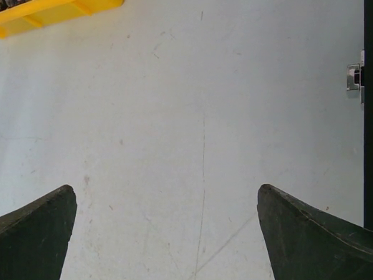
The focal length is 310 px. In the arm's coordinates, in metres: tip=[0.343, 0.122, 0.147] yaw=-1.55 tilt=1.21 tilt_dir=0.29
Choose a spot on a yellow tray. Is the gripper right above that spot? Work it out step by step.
Yellow tray: at (53, 6)
Spot straight below the gripper: (263, 205)
Error right in the image ~ -0.252 m
Error up in the image ~ 0.284 m
Image right, in the arm's axes = (cos(yaw), sin(yaw)) = (cos(-1.55), sin(-1.55)) = (0.021, -1.000)
Image up, in the arm's axes = (-sin(yaw), cos(yaw)) = (1.000, 0.021)
Move = error right * image right + error up * image up = -0.252 * (0.021, -1.000) + 0.284 * (1.000, 0.021) = (0.279, 0.258) m
Goal = tip + move = (0.343, 0.122) + (0.279, 0.258) = (0.622, 0.380) m
Distance to move = sqrt(0.279**2 + 0.258**2) = 0.380 m
Lined up (within 0.02 m)? 0.380 >= 0.02, so no
